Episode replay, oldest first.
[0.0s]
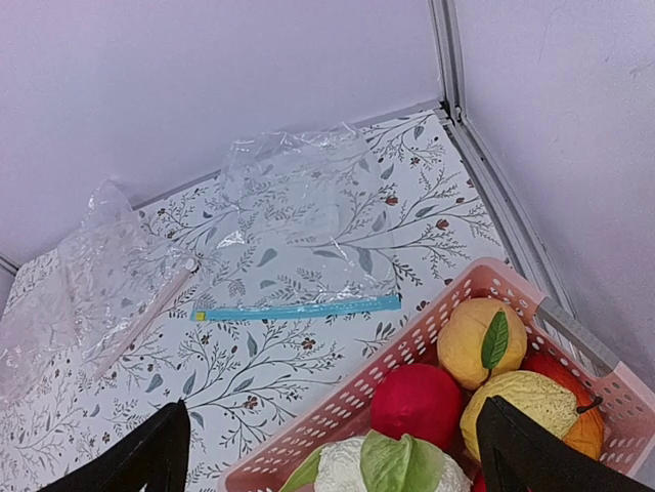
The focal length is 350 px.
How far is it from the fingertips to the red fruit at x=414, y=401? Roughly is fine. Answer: roughly 16cm
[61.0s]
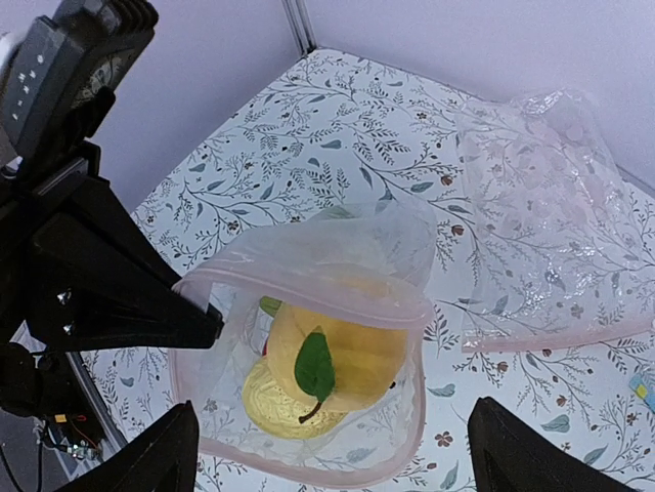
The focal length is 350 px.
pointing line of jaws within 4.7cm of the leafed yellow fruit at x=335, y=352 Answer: yes
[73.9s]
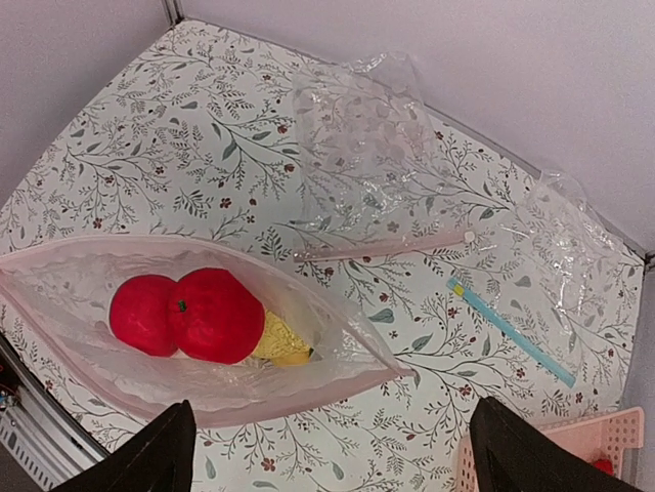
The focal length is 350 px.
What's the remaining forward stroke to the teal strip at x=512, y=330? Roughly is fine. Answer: roughly 28cm
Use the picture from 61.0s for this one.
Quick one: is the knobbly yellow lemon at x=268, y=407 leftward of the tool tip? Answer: yes
